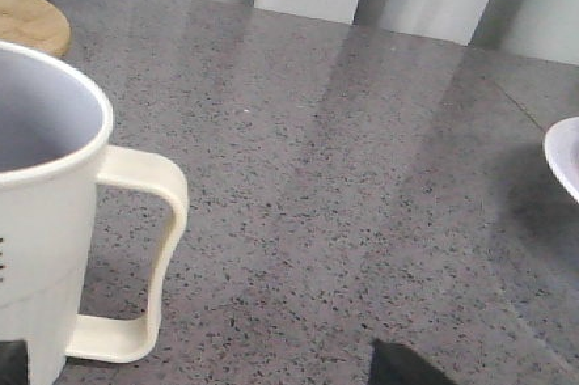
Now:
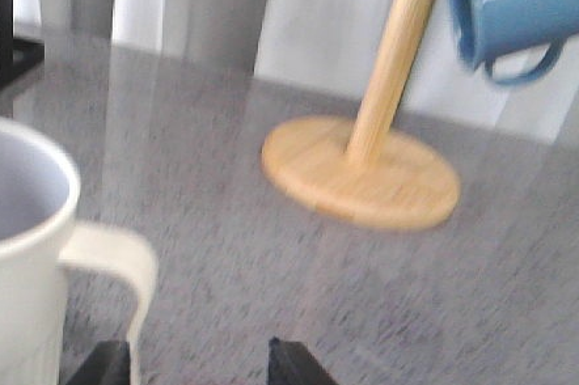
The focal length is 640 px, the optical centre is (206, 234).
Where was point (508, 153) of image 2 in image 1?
[141, 4]
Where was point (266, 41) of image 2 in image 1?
out of view
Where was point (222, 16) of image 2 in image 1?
out of view
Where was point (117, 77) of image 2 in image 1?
out of view
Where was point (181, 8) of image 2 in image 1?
out of view
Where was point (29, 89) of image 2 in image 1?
out of view
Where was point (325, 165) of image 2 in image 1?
out of view
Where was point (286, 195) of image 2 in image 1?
out of view
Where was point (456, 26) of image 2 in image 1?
out of view
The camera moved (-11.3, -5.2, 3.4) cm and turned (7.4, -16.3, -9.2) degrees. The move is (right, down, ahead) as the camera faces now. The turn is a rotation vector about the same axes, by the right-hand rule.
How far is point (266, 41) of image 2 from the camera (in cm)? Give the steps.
Match in image 1: out of view, so can't triangulate
Depth by eye ~ 59.1 cm
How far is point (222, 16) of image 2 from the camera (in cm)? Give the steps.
Match in image 1: out of view, so can't triangulate
Depth by eye ~ 59.3 cm
